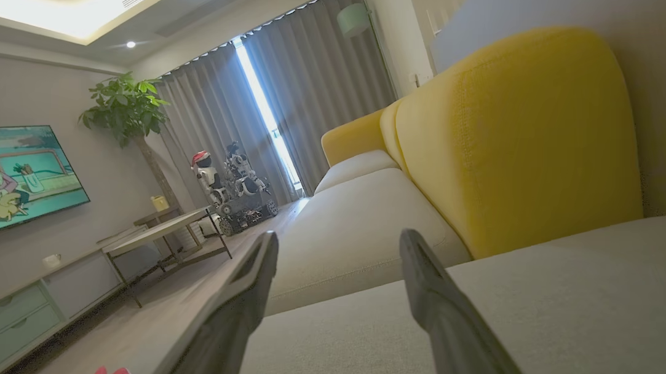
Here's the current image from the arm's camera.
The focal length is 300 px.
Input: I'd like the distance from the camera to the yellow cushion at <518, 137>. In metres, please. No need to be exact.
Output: 0.5 metres
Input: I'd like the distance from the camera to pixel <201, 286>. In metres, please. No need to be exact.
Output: 2.0 metres
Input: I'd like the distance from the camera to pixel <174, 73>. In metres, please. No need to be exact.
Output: 3.9 metres
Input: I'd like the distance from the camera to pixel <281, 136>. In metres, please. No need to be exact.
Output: 3.9 metres
